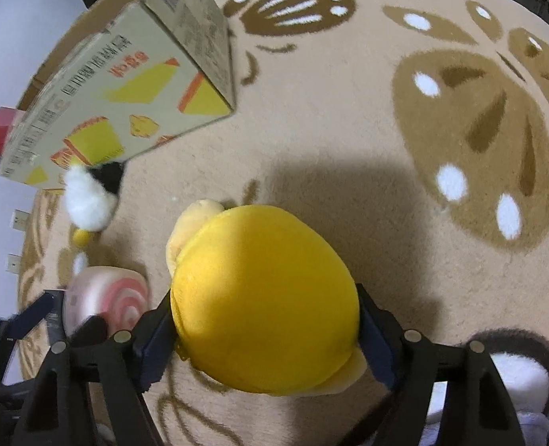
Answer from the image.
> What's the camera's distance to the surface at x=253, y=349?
8.1 cm
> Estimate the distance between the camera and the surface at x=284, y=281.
8.8 cm
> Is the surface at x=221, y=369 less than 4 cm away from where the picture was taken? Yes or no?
no
